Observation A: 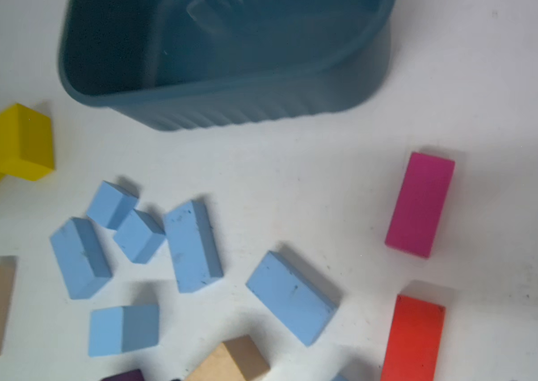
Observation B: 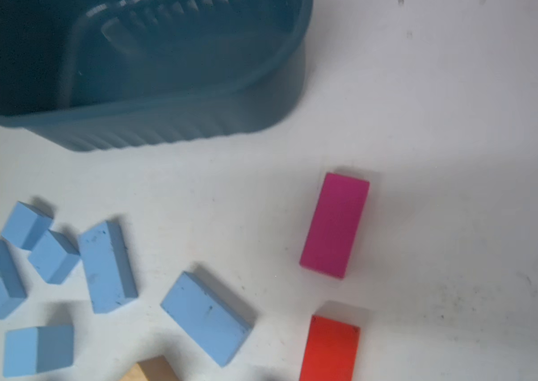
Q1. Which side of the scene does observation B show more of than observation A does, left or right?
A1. Right

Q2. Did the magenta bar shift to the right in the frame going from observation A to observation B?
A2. No

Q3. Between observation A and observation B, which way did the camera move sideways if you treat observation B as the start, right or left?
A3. Left

